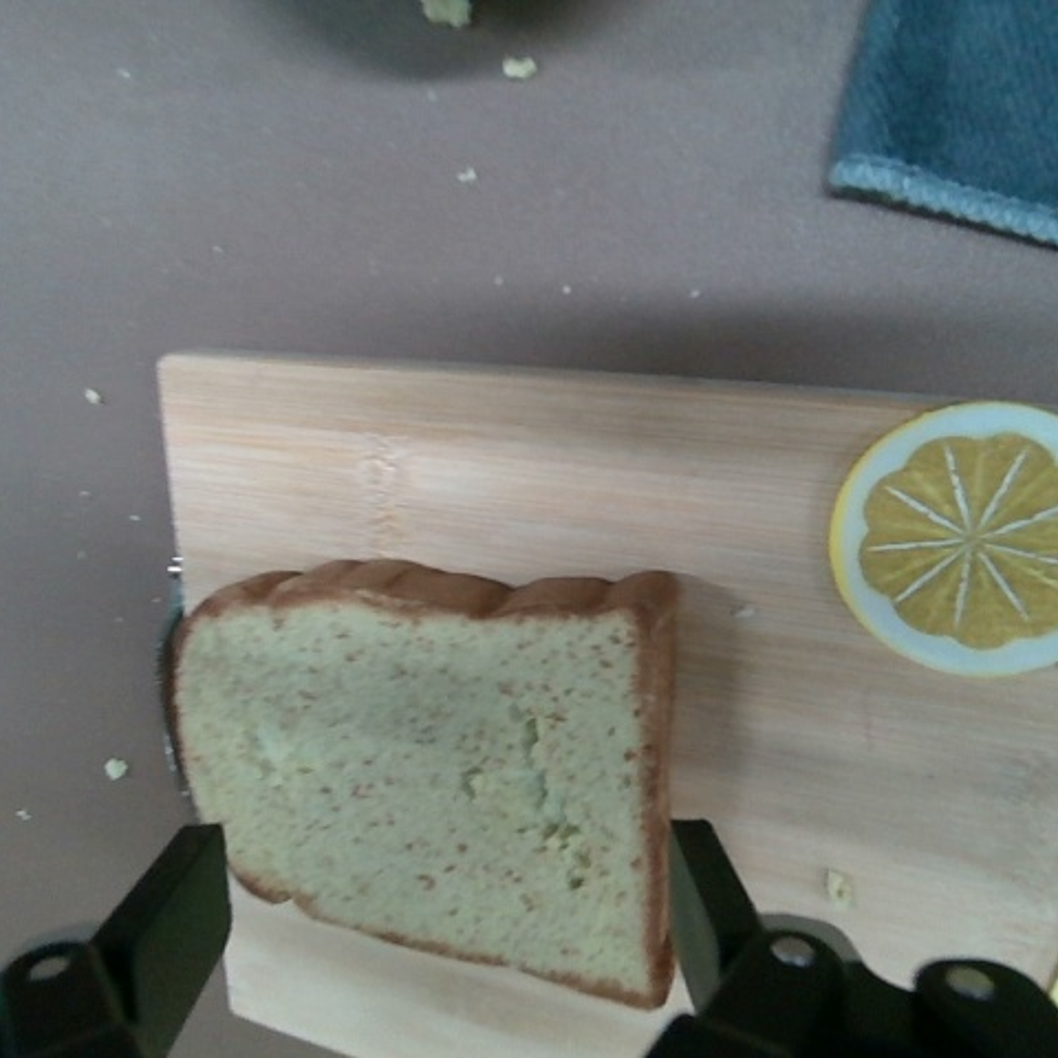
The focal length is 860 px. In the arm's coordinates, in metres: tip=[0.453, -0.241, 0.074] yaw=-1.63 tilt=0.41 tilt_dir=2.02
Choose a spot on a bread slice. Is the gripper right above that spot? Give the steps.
Bread slice: pixel (424, 750)
Going straight down, the gripper lands at: (529, 720)
Gap right in the image ≈ -0.029 m
Gap up in the image ≈ -0.015 m
Image right, in the arm's axes = (cos(yaw), sin(yaw)) = (cos(-1.63), sin(-1.63)) = (-0.059, -0.998)
Image up, in the arm's axes = (-sin(yaw), cos(yaw)) = (0.998, -0.059)
Move = gap right × image right + gap up × image up = -0.029 × (-0.059, -0.998) + (-0.015) × (0.998, -0.059) = (-0.013, 0.030) m
Target = tip + move = (0.453, -0.241) + (-0.013, 0.030) = (0.440, -0.211) m
Distance to move = √((-0.013)² + 0.030²) = 0.033 m
Lined up (within 0.02 m)? 0.033 ≥ 0.02, so no
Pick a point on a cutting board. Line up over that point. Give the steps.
Cutting board: pixel (900, 803)
Going straight down, the gripper lands at: (529, 720)
Gap right in the image ≈ 0.086 m
Gap up in the image ≈ -0.016 m
Image right, in the arm's axes = (cos(yaw), sin(yaw)) = (cos(-1.63), sin(-1.63)) = (-0.059, -0.998)
Image up, in the arm's axes = (-sin(yaw), cos(yaw)) = (0.998, -0.059)
Move = gap right × image right + gap up × image up = 0.086 × (-0.059, -0.998) + (-0.016) × (0.998, -0.059) = (-0.021, -0.085) m
Target = tip + move = (0.453, -0.241) + (-0.021, -0.085) = (0.432, -0.326) m
Distance to move = √((-0.021)² + (-0.085)²) = 0.088 m
Already lined up (within 0.02 m)? 0.088 ≥ 0.02, so no
